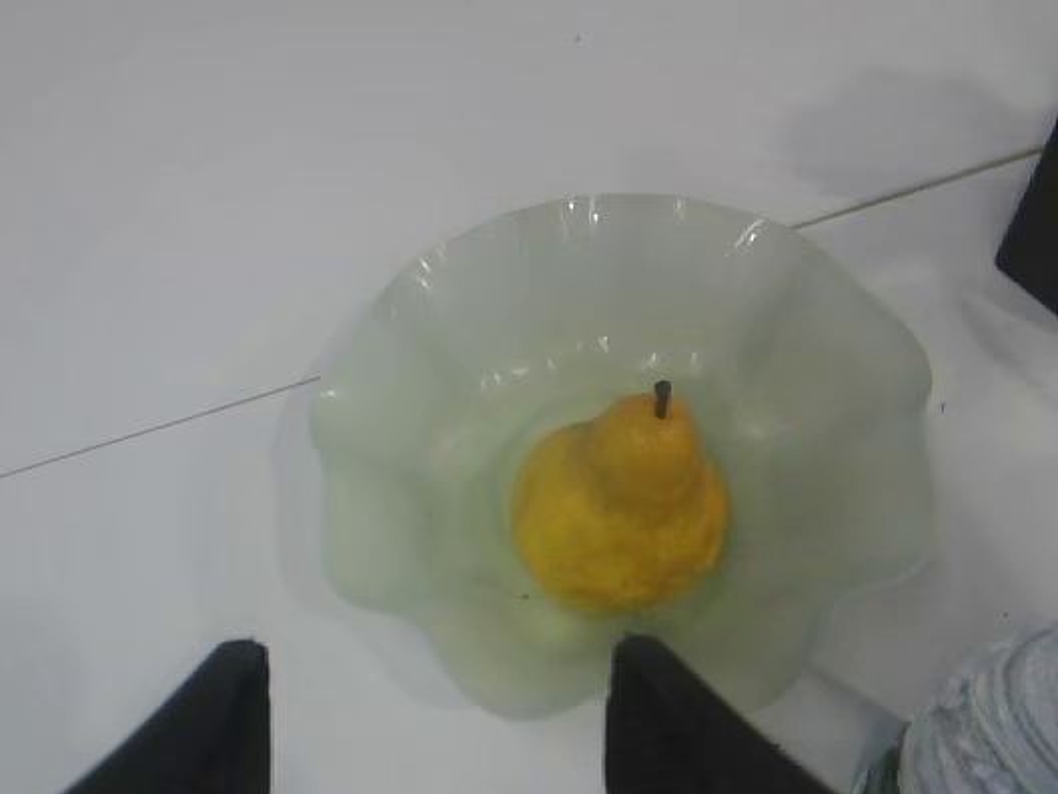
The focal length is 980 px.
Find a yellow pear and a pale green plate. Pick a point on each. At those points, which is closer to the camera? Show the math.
Yellow pear: pixel (620, 510), depth: about 31.9 cm
Pale green plate: pixel (558, 309), depth: about 42.0 cm
Depths: 31.9 < 42.0
Answer: yellow pear
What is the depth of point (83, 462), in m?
0.453
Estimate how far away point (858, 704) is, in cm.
33.7
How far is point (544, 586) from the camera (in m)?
0.347
